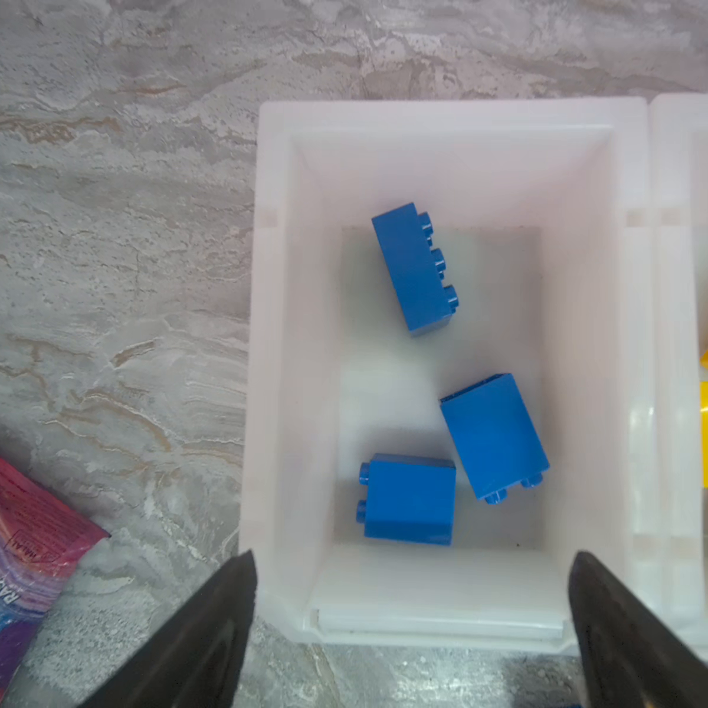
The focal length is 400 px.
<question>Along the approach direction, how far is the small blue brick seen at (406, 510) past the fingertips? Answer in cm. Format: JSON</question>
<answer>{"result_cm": 6.2}</answer>
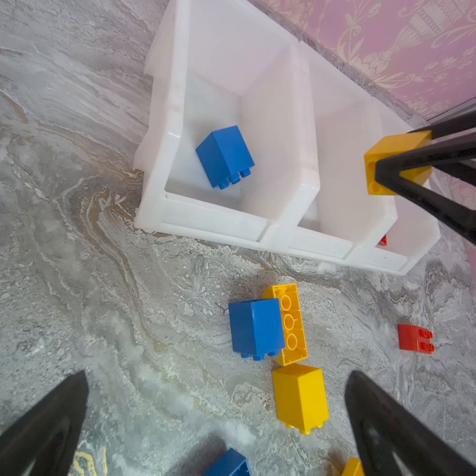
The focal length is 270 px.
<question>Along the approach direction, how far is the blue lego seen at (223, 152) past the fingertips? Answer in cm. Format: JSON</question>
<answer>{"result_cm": 17.2}</answer>
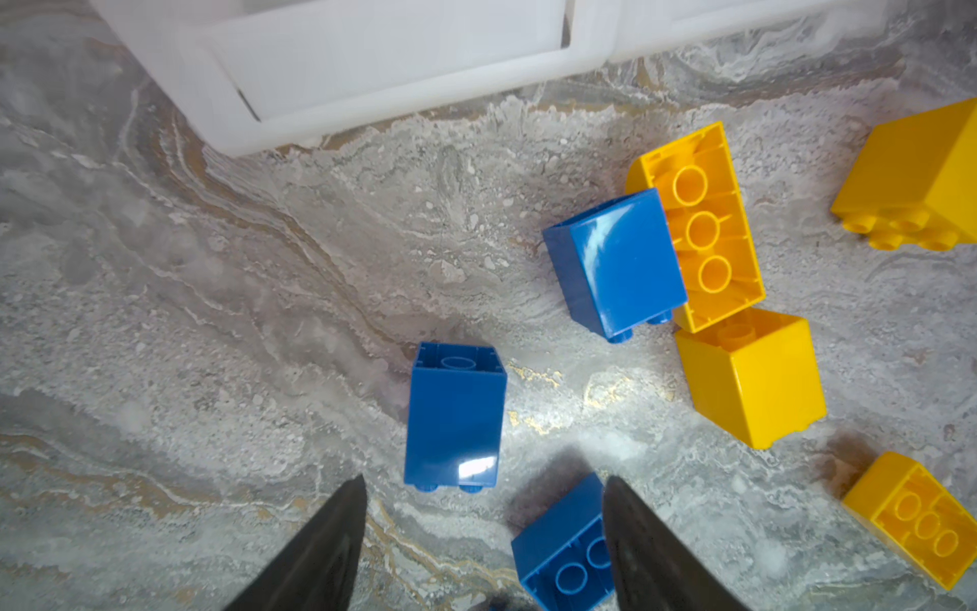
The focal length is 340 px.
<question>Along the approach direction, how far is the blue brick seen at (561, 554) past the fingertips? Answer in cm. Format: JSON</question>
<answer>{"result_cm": 2.0}</answer>
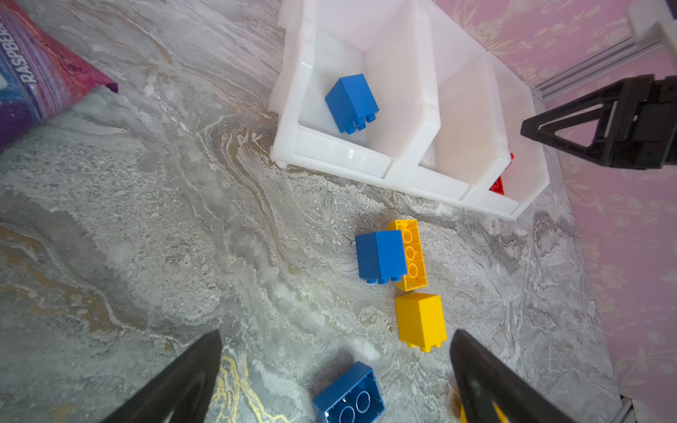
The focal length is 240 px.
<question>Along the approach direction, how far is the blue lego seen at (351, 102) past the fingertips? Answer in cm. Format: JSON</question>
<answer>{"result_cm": 17.6}</answer>
